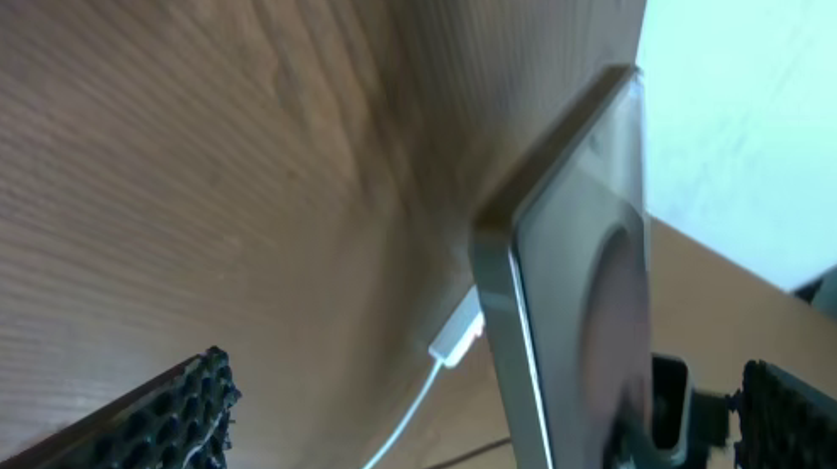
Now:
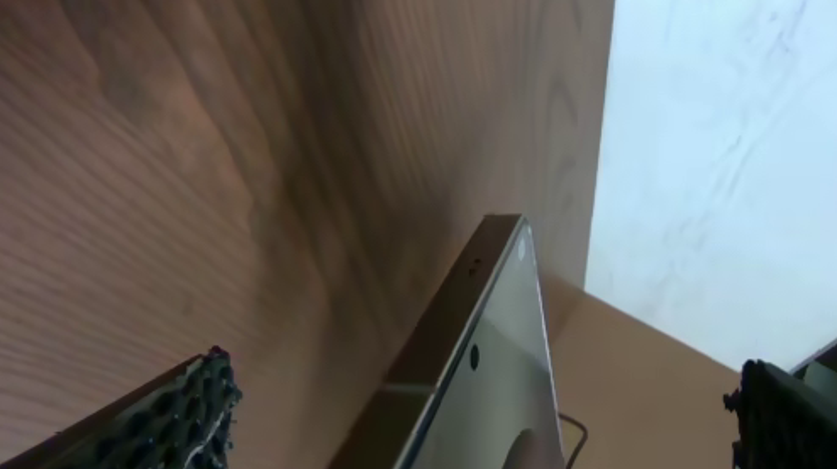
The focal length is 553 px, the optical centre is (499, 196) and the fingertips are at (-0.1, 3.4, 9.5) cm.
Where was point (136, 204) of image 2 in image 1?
[151, 54]
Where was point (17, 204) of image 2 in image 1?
[17, 39]
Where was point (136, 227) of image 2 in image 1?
[153, 81]
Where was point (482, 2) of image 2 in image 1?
out of view
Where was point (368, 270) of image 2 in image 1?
[398, 142]
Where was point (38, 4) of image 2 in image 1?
out of view
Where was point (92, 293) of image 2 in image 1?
[113, 152]
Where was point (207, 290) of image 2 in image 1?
[234, 158]
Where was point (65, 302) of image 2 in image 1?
[85, 158]
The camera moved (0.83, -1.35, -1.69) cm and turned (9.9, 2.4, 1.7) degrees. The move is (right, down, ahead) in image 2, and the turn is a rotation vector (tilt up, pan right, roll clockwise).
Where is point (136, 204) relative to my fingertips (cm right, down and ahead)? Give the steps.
Match in image 1: (151, 54)
Lens distortion: small
Corrected for the turn = (151, 54) rotated by (-9.9, -2.4, -1.7) degrees = (125, 161)
Disparity in y = 161 − 204 = -43 px
Pixels from centre = 161 − 196 = -35 px
Depth = (focal length × move down − pixels from centre × move ahead) / disparity = (553 × (-1.35) − (-35) × (-1.69)) / (-43) = (-746.55 − 59.15) / (-43) = -805.7 / (-43) = 18.7 cm
Right of the camera ≈ -12.5 cm
Down from the camera ≈ 0.2 cm
Offset = (right, down, depth) − fingertips = (-12.5, 0.2, 18.7) − (-0.1, 3.4, 9.5) = (-12.4, -3.2, 9.2) cm
Is that point where the fingertips would close? no
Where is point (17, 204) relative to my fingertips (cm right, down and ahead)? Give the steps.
Match in image 1: (17, 39)
Lens distortion: small
Corrected for the turn = (17, 39) rotated by (-9.9, -2.4, -1.7) degrees = (-12, 149)
Disparity in y = 149 − 204 = -55 px
Pixels from centre = 149 − 196 = -47 px
Depth = (focal length × move down − pixels from centre × move ahead) / disparity = (553 × (-1.35) − (-47) × (-1.69)) / (-55) = (-746.55 − 79.43) / (-55) = -825.98 / (-55) = 15.0 cm
Right of the camera ≈ -13.3 cm
Down from the camera ≈ 0.2 cm
Offset = (right, down, depth) − fingertips = (-13.3, 0.2, 15.0) − (-0.1, 3.4, 9.5) = (-13.2, -3.2, 5.5) cm
Is that point where the fingertips would close? no
